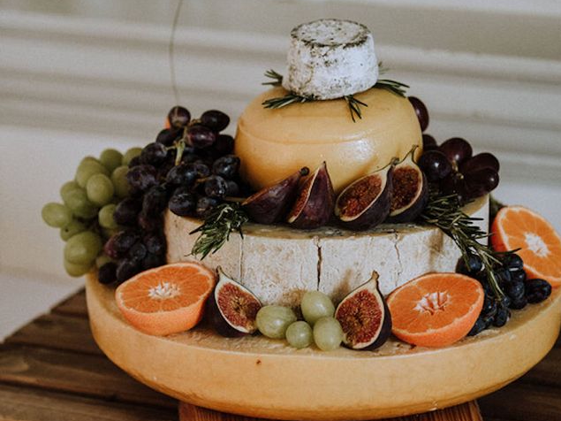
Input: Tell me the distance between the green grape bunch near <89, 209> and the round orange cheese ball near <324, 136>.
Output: roughly 22 centimetres
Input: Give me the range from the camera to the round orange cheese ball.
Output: roughly 104 centimetres
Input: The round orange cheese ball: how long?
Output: roughly 12 centimetres
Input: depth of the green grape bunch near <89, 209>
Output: roughly 117 centimetres
